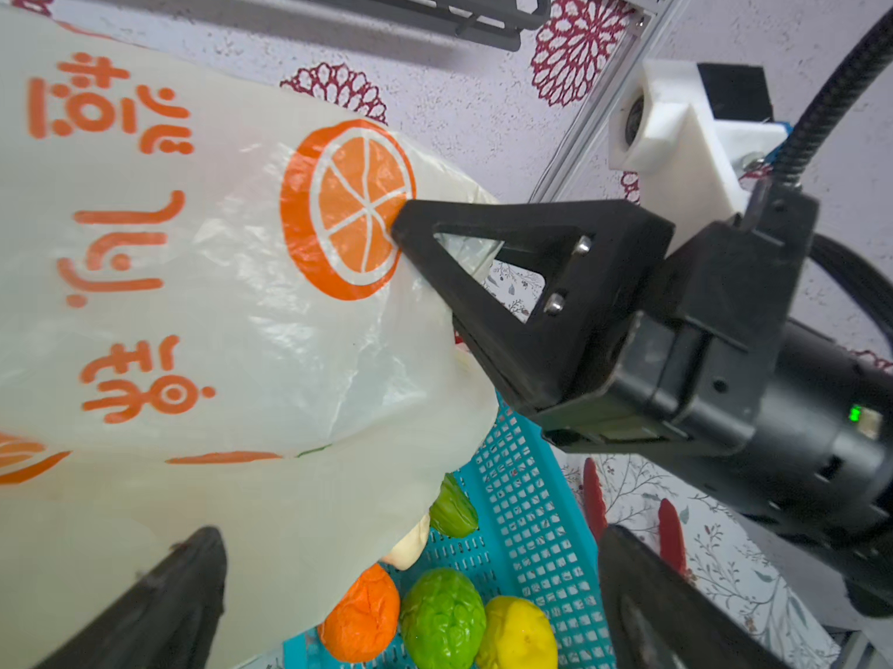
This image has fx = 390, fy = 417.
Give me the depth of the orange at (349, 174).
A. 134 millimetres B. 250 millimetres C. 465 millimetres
A
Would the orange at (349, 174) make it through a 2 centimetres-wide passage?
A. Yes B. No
B
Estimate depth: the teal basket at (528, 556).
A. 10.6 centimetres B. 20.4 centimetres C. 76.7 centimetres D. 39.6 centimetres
D
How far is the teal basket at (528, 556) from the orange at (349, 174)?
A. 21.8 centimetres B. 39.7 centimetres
B
